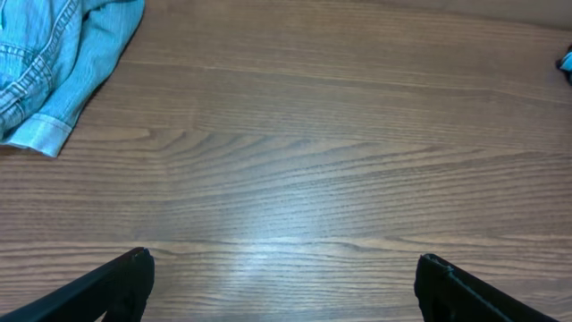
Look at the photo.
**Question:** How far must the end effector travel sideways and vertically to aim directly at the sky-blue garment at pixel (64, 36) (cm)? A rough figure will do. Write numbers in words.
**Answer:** Left twenty-four centimetres and up six centimetres

